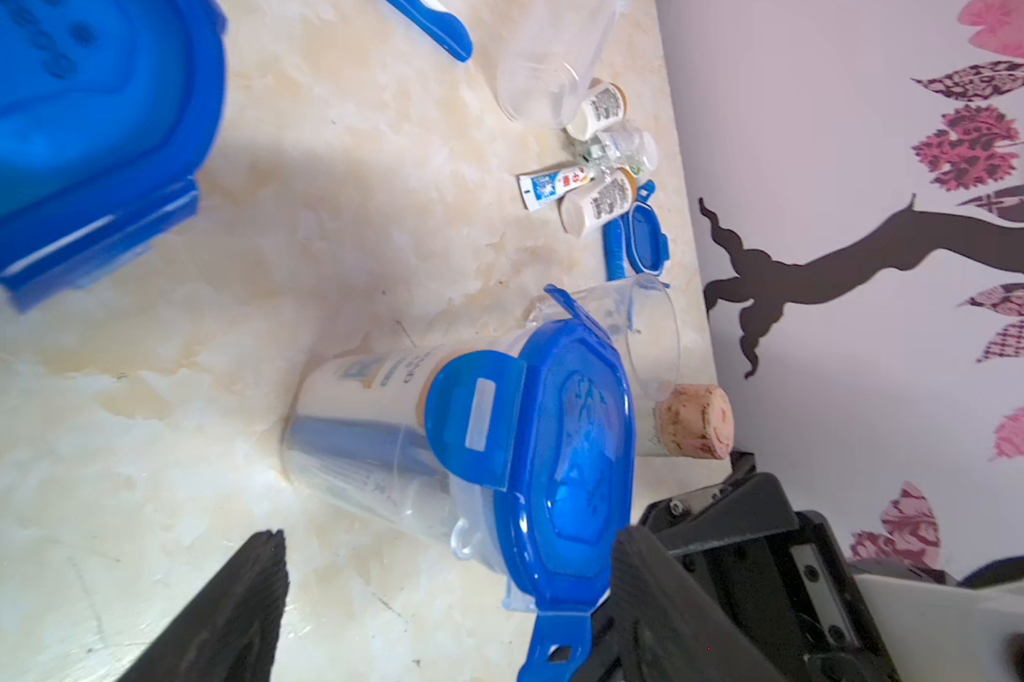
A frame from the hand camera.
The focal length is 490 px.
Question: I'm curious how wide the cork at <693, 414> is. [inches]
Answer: 2

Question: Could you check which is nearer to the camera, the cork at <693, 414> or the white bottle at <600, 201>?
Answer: cork

